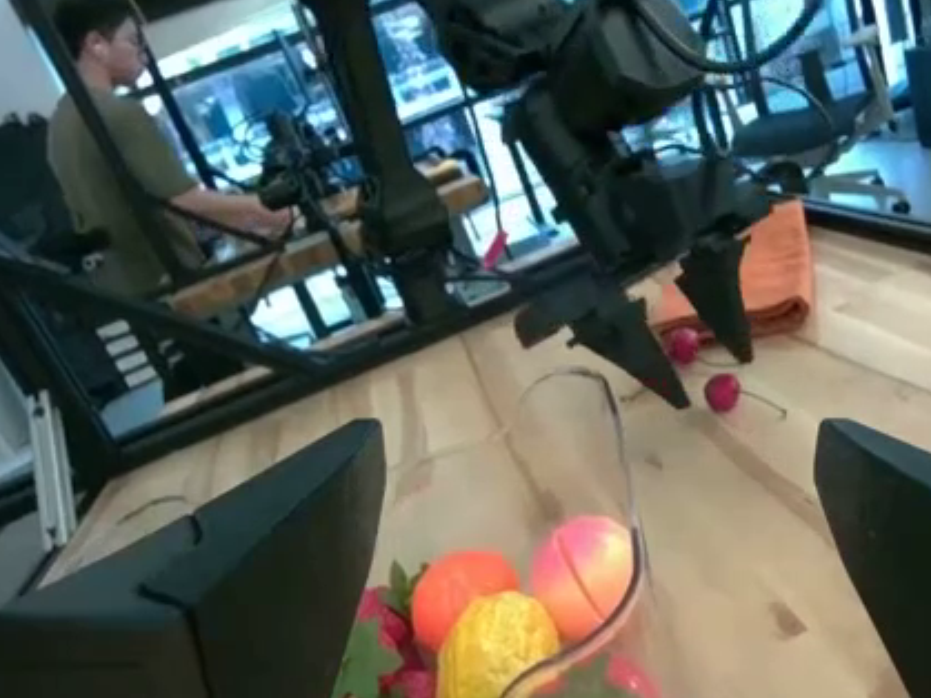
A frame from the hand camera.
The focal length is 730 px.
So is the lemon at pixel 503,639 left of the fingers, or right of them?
Left!
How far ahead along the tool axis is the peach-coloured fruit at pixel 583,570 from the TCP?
The peach-coloured fruit at pixel 583,570 is 14.7 centimetres ahead.
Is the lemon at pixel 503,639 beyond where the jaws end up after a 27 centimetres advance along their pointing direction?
Nope.
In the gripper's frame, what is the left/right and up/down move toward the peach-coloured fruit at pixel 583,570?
Go 0.2 centimetres to the right and 14.3 centimetres down.
